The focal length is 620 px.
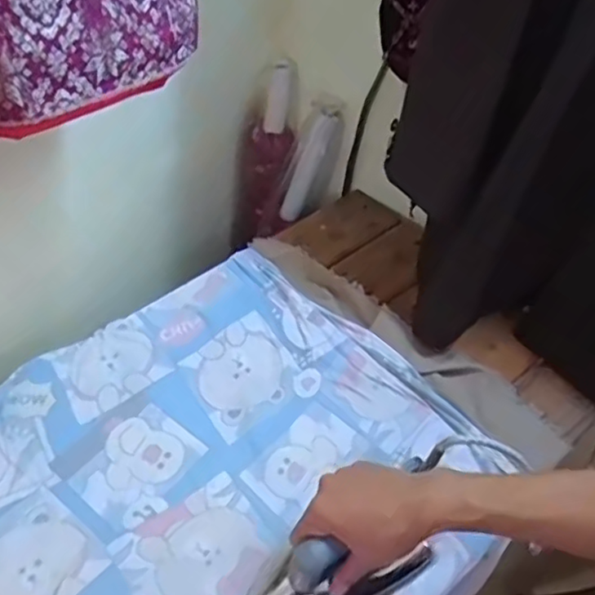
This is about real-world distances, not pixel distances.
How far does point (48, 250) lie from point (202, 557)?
1.952ft

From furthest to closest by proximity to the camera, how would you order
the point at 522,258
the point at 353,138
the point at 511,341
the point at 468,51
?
the point at 353,138 → the point at 511,341 → the point at 522,258 → the point at 468,51

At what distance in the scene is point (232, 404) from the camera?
0.712 metres

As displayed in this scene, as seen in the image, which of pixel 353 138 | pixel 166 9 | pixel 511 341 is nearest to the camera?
pixel 166 9

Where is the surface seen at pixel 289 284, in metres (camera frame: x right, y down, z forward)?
(-0.011, -0.017, 0.819)

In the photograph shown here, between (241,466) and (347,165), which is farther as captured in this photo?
(347,165)

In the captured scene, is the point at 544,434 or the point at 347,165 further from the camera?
the point at 347,165

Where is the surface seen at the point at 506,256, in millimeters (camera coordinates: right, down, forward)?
(239, -47, 718)

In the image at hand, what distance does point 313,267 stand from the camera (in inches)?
32.99

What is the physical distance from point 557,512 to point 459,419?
275mm

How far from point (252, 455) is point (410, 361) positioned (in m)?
0.228

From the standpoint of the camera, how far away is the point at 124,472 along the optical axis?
655 millimetres

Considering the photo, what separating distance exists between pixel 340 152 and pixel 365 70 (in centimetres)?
12.9

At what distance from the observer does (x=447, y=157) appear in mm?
681

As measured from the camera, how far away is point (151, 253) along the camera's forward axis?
104.1 cm

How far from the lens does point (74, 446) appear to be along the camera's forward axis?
2.198ft

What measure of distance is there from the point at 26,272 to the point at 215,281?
0.363m

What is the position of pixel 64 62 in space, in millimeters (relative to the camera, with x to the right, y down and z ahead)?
(-172, -173, 458)

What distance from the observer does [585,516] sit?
0.428m

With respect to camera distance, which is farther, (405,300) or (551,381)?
(405,300)

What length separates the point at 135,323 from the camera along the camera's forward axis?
77.4 centimetres

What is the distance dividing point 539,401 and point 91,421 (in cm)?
52.3

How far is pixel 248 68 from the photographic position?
878 millimetres
